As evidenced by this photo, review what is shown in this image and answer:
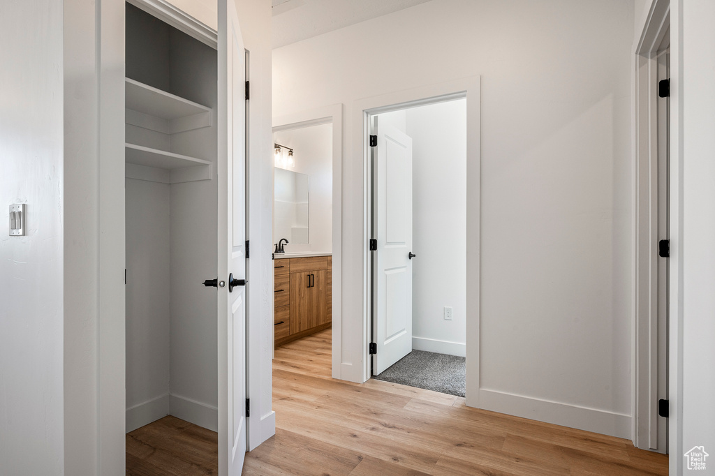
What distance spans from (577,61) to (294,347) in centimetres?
328

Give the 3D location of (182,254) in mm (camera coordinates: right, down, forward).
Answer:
(-1044, 98, 2318)

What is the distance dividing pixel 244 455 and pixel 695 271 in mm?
1897

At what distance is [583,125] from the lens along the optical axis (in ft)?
7.19

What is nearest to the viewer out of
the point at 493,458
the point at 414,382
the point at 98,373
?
the point at 98,373

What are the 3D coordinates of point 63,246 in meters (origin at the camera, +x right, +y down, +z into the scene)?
(-0.93, 0.03, 1.22)

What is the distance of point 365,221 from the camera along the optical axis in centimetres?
291

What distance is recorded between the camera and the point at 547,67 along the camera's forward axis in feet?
7.50

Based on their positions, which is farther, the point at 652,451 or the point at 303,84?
the point at 303,84

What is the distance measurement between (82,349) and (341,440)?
1.33 metres

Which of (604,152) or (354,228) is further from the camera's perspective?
(354,228)

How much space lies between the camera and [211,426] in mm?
2174

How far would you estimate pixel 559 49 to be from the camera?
2.25 metres

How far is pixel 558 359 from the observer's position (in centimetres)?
225

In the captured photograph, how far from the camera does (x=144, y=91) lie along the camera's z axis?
1.87 metres

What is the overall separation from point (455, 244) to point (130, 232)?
2702mm

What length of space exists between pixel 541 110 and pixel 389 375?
84.8 inches

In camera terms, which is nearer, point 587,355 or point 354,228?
point 587,355

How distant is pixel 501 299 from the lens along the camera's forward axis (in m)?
2.41

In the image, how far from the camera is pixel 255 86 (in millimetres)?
2010

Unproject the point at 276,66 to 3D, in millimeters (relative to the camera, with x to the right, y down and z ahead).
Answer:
(-692, -1472, 3334)

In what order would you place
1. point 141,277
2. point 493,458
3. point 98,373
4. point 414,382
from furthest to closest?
point 414,382, point 141,277, point 493,458, point 98,373

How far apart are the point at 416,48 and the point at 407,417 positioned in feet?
7.97
